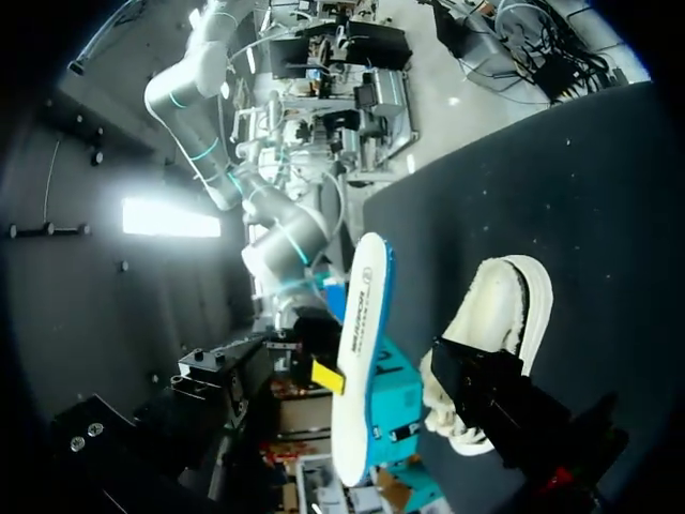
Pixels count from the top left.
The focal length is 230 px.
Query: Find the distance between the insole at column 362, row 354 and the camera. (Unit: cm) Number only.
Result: 15.9
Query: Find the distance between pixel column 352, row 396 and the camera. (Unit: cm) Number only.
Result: 16.4
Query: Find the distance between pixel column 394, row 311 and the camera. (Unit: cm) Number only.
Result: 55.6
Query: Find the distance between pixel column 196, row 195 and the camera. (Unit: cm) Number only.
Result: 314.6
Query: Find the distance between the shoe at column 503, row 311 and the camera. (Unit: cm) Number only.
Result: 19.0
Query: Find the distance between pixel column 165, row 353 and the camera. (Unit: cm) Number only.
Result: 218.4
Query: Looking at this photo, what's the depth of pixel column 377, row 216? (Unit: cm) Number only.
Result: 61.9
